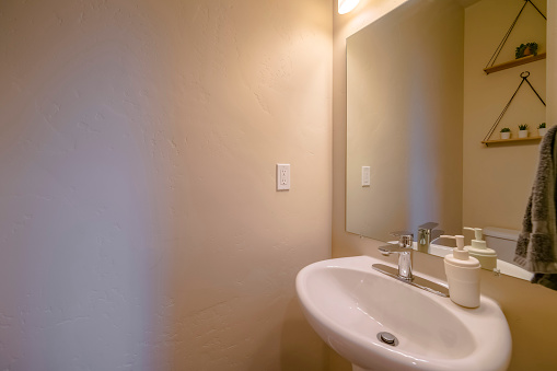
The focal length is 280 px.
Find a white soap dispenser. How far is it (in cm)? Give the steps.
Pixel: (462, 275)
Opposite edges: (454, 235), (468, 306)
Span in pixels = sqrt((468 - 454)^2 + (306 - 235)^2) = 72 px
Real span ≈ 15.8 cm
Distance = focal length * real span / span in pixels = 280 * 15.8 / 72 = 61.4 cm
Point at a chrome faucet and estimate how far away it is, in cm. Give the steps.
Pixel: (406, 265)
Opposite edges: (389, 245), (444, 297)
Span in pixels = sqrt((444 - 389)^2 + (297 - 245)^2) = 76 px
Real span ≈ 20.9 cm
Distance = focal length * real span / span in pixels = 280 * 20.9 / 76 = 77.0 cm
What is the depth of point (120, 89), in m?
0.732
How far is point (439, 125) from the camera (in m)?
0.810
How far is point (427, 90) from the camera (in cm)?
85.5
